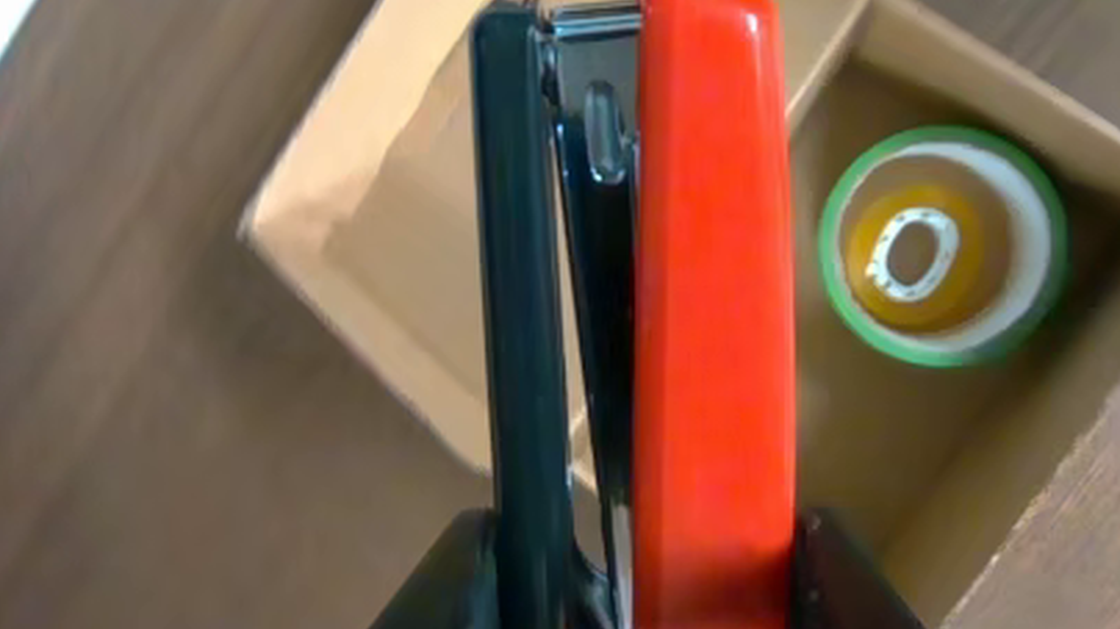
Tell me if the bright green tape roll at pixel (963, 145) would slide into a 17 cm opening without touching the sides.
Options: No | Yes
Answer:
Yes
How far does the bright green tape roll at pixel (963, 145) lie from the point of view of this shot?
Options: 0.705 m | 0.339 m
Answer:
0.339 m
